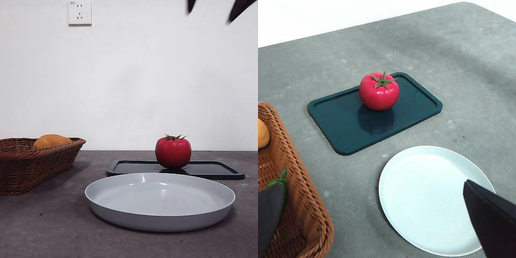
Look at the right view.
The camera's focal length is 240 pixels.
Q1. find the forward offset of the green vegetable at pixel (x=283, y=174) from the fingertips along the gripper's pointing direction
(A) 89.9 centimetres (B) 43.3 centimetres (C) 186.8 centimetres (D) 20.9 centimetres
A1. (D)

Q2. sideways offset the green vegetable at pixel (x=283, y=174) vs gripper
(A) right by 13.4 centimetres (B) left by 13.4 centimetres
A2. (B)

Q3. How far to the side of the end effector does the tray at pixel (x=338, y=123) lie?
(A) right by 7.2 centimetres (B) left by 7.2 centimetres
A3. (B)

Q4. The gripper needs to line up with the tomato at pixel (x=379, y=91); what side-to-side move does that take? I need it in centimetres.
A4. Right by 1.0 centimetres

